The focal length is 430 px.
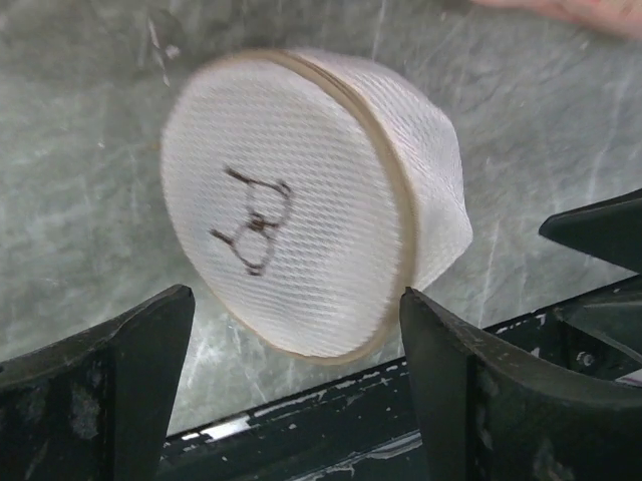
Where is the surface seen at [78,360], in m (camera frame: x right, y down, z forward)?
(-0.047, 0.023, 0.082)

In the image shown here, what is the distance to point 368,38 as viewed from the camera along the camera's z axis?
316mm

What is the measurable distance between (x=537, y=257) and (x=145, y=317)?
34.9 centimetres

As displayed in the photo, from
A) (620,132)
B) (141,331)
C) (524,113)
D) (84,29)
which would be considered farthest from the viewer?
(620,132)

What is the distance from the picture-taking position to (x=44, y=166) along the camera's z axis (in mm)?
267

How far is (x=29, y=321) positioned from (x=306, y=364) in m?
0.189

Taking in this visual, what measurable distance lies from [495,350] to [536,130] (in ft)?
1.069

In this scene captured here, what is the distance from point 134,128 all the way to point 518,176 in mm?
296

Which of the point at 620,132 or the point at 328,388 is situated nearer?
the point at 328,388

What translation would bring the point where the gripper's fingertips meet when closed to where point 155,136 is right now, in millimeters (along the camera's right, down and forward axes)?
(-100, -87, 134)

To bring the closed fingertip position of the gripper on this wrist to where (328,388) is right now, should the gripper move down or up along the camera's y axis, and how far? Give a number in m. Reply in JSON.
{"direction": "down", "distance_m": 0.095}

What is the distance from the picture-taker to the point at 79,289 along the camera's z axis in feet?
0.915

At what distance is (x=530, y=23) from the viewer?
13.82 inches

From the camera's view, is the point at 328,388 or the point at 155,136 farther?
the point at 328,388

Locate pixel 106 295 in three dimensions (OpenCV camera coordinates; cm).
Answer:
(-14.2, 3.6, 28.4)

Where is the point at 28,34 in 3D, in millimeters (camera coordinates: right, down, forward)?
(-179, -126, 259)

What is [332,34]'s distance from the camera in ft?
1.013

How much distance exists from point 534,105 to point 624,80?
0.320 ft

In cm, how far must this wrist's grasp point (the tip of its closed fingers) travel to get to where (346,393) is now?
21.3

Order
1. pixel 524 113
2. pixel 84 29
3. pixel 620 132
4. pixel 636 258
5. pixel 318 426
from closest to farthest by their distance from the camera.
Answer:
pixel 636 258 < pixel 84 29 < pixel 318 426 < pixel 524 113 < pixel 620 132

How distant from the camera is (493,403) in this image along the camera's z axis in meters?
0.074

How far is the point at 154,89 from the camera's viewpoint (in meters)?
0.281

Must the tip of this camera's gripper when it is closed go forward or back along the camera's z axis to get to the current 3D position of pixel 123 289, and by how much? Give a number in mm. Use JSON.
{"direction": "forward", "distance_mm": 137}

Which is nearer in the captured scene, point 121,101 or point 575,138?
point 121,101

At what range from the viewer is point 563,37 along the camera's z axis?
1.183 feet

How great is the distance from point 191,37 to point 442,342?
0.268 m

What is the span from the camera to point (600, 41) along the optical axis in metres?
0.371
